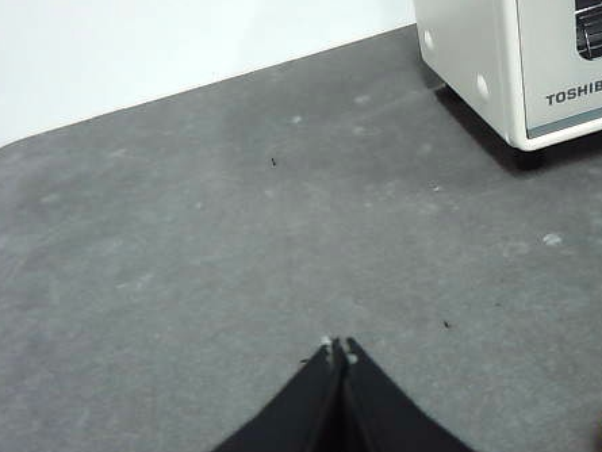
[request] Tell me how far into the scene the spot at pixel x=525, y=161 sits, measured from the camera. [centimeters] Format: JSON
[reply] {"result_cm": 40.6}
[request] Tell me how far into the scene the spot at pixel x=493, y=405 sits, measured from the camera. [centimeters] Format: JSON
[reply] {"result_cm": 25.3}
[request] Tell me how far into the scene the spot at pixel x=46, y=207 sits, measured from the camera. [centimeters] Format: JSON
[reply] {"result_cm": 55.9}
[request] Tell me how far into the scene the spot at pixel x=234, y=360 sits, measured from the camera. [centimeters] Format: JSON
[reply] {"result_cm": 32.0}
